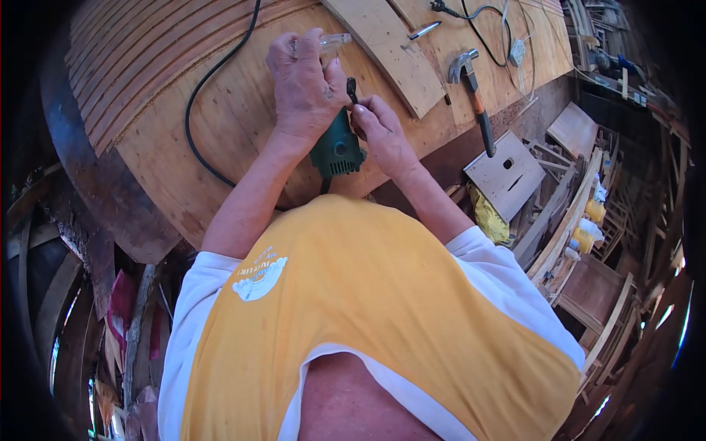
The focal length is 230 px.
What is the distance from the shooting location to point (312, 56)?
0.20 metres

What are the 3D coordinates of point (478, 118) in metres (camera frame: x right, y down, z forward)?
(0.339, -0.281, 0.501)

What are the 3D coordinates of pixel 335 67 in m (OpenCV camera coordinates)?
(-0.025, -0.197, 0.241)

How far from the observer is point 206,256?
0.25 m

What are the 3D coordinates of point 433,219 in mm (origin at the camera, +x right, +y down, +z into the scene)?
(120, -3, 329)

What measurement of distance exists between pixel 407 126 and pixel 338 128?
194mm

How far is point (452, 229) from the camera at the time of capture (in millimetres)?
319

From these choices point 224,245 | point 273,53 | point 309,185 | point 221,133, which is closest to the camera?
point 273,53

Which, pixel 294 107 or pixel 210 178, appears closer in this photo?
pixel 294 107

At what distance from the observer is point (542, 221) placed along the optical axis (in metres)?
1.24

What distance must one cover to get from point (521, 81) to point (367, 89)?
65.0 cm

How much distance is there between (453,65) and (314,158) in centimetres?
39.2

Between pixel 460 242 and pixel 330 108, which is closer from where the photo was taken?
pixel 330 108

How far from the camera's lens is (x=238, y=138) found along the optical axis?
31.3 cm

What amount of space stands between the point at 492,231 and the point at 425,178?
149.9 cm

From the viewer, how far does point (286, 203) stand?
0.40 m

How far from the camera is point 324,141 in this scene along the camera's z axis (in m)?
0.32

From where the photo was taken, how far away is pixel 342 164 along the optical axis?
343 millimetres

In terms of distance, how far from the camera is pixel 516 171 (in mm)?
1621

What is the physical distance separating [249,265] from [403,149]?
25.1 cm

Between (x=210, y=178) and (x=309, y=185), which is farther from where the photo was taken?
(x=309, y=185)

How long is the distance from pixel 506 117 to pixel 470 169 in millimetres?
786

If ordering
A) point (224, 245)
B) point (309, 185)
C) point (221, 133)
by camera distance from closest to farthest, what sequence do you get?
1. point (224, 245)
2. point (221, 133)
3. point (309, 185)
